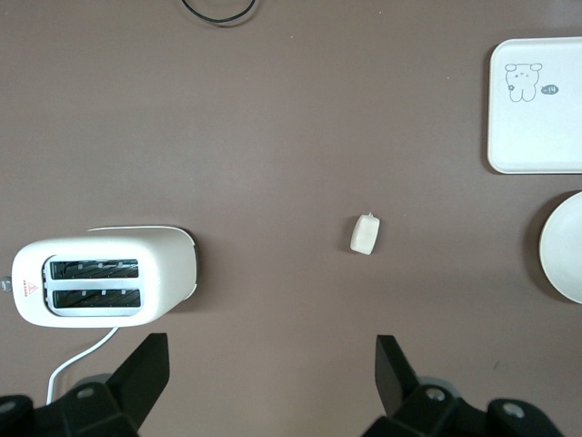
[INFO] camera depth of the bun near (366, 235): 585 millimeters
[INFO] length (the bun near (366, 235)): 69 millimeters
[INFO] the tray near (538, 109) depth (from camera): 589 millimeters
